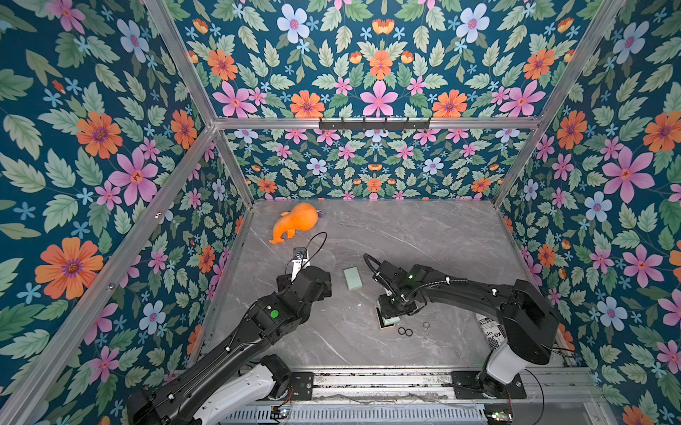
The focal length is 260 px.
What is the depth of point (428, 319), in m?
0.881
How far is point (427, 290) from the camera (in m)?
0.574
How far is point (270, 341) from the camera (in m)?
0.491
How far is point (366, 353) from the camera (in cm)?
81.4
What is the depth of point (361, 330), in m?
0.857
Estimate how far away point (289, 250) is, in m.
1.062
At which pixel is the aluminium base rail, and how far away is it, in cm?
(392, 384), 76.6 cm
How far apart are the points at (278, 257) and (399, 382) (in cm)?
61.7
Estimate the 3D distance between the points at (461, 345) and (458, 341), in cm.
1.3
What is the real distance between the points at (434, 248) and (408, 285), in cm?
49.1
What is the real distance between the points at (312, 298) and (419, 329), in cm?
46.8
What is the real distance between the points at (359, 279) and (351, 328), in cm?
17.0
